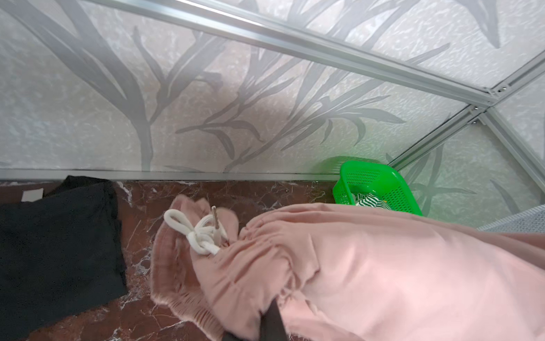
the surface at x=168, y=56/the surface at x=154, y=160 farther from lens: the surface at x=154, y=160
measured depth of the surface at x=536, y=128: 58.0 cm
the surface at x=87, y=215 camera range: 42.4 cm
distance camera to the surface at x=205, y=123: 48.9 cm
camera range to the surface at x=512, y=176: 61.3 cm
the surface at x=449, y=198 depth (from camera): 73.8 cm
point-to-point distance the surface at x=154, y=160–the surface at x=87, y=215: 17.2 cm
